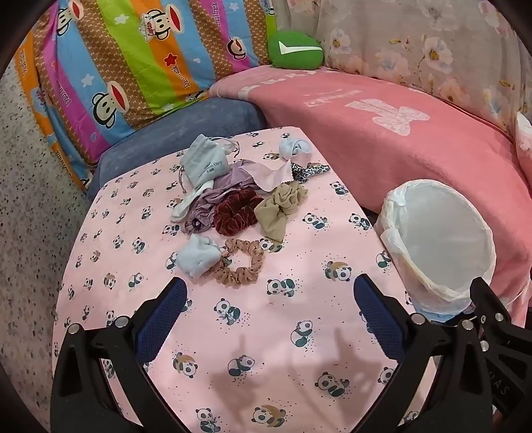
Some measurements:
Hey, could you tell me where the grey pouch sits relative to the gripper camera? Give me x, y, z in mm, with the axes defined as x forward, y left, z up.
(325, 113, 96)
